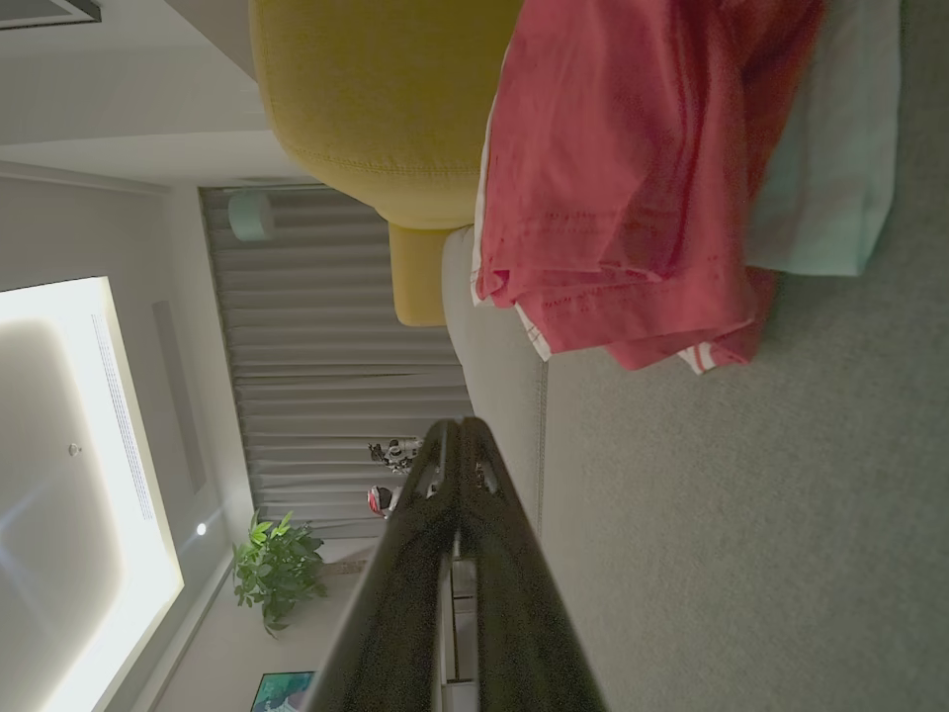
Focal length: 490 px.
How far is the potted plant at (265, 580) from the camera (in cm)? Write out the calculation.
Physical span ≈ 72.9 cm
Endpoints: (240, 605), (311, 535)
Span in the image = √((311 - 240)² + (605 - 535)²) = 100 px
Depth = focal length · physical span / span in the image = 490 · 72.9 / 100 = 357.2 cm
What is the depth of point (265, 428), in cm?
414.7
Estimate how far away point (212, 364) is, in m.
3.885
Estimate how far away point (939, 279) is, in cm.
10.8
